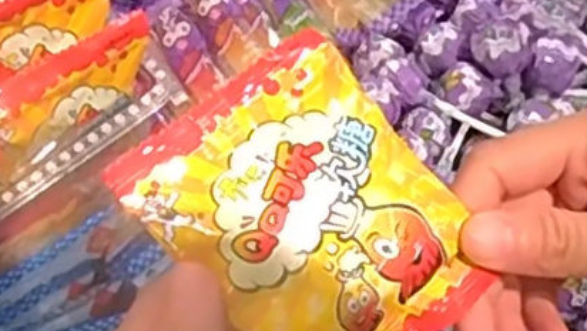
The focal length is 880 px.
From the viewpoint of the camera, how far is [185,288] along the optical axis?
22.4cm

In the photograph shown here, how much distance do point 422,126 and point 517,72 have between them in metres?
0.054

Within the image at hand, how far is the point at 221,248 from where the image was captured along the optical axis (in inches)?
9.00

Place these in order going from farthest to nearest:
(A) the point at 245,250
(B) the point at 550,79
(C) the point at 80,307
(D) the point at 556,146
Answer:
(B) the point at 550,79 > (C) the point at 80,307 > (D) the point at 556,146 > (A) the point at 245,250

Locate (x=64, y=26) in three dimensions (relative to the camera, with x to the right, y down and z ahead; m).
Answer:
(-0.084, -0.051, 0.318)

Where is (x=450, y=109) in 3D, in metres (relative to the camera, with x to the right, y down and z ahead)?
(0.074, -0.026, 0.422)

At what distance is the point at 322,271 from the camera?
0.230 m

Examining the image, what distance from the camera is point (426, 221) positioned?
0.242 meters

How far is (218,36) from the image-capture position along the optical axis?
18.64 inches

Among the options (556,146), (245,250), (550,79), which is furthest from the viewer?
(550,79)

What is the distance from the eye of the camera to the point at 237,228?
8.97 inches

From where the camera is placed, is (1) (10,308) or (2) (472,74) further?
(2) (472,74)

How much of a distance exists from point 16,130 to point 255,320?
0.415ft

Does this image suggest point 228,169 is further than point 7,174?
No

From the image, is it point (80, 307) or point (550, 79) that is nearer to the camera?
point (80, 307)

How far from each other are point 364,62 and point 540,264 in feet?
0.727

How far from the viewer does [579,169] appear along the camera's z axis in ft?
0.837

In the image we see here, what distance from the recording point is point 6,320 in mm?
374

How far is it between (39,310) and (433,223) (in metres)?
0.209

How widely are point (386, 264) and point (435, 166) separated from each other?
0.179 m

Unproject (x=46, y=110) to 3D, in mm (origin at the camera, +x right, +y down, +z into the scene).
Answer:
(-89, -20, 310)

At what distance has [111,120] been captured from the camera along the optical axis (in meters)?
0.340

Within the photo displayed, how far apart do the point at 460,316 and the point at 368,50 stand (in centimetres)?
22.7
